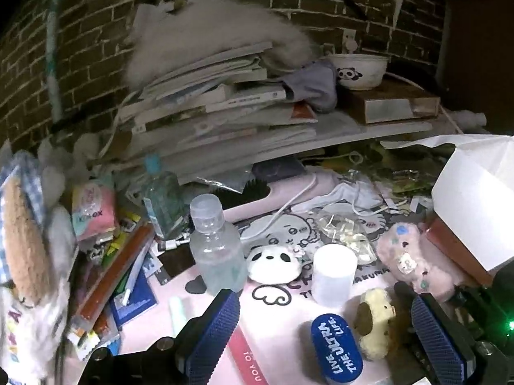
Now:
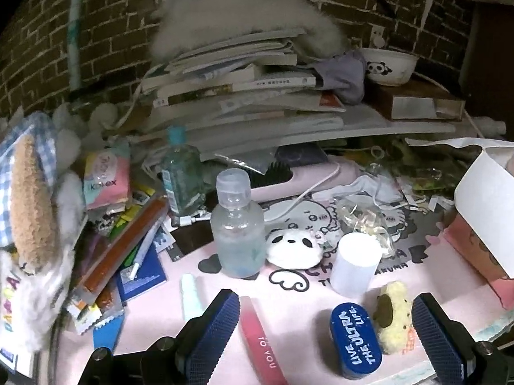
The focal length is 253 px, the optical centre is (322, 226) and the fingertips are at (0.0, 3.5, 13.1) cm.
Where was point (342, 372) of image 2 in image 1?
[326, 381]
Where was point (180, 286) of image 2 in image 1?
[169, 308]
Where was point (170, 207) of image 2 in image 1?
[155, 232]
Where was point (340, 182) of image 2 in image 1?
[318, 192]
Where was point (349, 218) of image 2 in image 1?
[327, 229]
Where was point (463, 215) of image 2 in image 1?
[440, 215]
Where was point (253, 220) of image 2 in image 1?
[229, 241]
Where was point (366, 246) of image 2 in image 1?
[340, 258]
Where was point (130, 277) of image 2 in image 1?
[123, 303]
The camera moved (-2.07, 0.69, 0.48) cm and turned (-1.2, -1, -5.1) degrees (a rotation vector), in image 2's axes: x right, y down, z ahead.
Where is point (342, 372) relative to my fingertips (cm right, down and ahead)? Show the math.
Match in image 1: (326, 381)
Lens distortion: too large to triangulate
Depth by eye ≈ 17.4 cm
Right of the camera ≈ 1.6 cm
Down from the camera ≈ 11.4 cm
From the fingertips = (right, down, depth) - fingertips = (1.6, 11.4, 17.4) - (0.0, 3.5, 13.1) = (1.6, 7.9, 4.3) cm
Is that point where the fingertips would close? no
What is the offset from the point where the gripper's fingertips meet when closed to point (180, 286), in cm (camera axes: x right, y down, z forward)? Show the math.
Match in image 1: (169, 308)
Lens distortion: too large to triangulate
Depth by eye ≈ 21.8 cm
Right of the camera ≈ -14.2 cm
Down from the camera ≈ 6.0 cm
From the fingertips = (right, down, depth) - fingertips = (-14.2, 6.0, 21.8) - (0.0, 3.5, 13.1) = (-14.2, 2.5, 8.7) cm
Is that point where the fingertips would close? no
